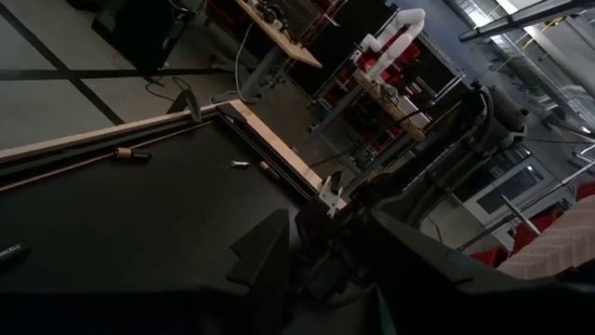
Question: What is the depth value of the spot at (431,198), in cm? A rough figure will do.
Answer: 37 cm.

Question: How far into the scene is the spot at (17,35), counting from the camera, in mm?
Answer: 1611 mm.

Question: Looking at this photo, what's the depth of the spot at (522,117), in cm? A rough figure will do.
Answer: 41 cm.

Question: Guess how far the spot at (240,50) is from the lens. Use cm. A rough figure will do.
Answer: 305 cm.

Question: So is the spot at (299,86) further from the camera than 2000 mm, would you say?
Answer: Yes.

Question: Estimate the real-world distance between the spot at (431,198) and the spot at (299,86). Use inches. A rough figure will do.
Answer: 146 in.

